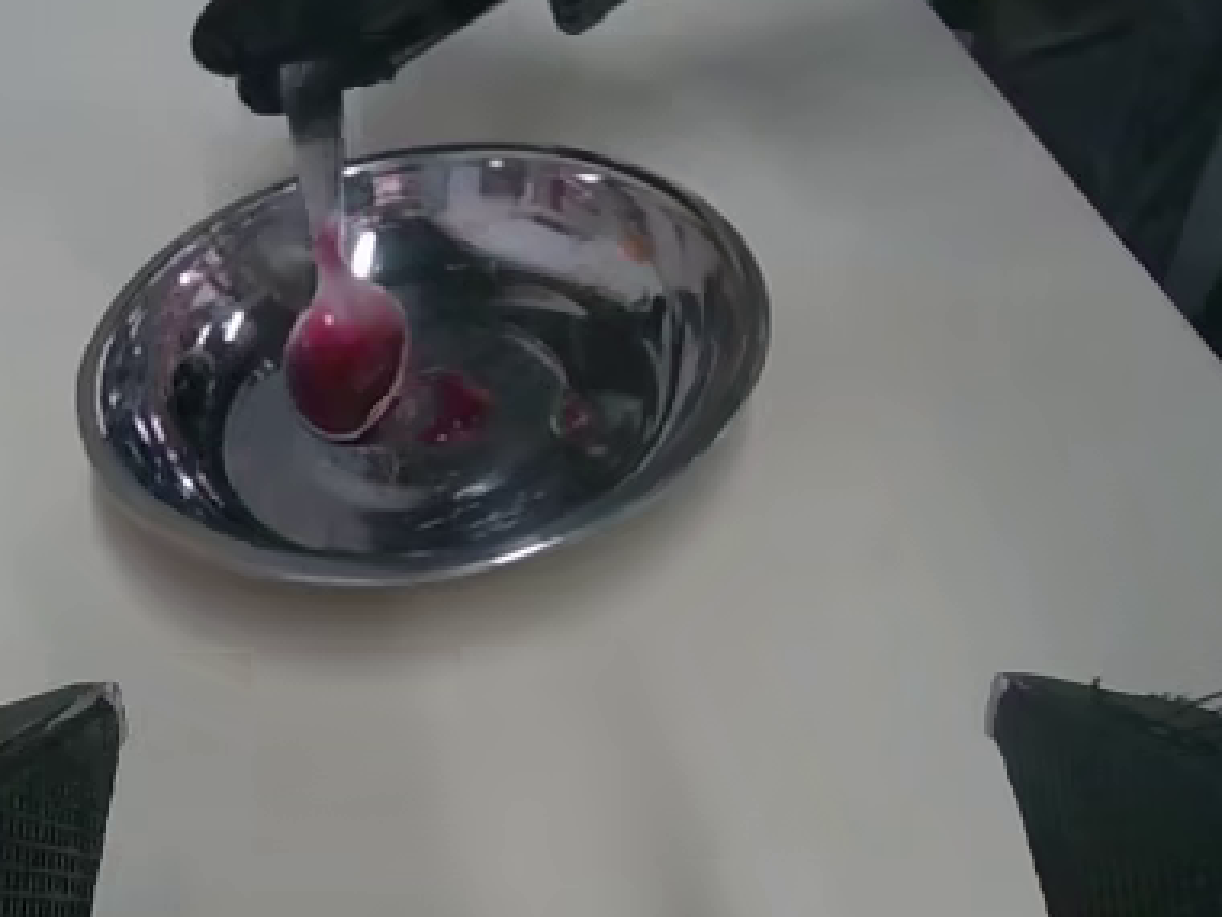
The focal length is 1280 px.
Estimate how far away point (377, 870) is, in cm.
20.3
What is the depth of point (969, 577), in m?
0.223
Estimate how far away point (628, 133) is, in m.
0.331
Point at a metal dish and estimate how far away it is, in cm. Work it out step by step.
Location: (590, 313)
Opposite edges: (91, 456), (759, 275)
Apparent size = sqrt((759 - 91)^2 + (456 - 275)^2) = 692 px
Physical size: about 13.5 cm
Distance = focal length * physical size / apparent size = 1280 * 13.5 / 692 = 25.0 cm
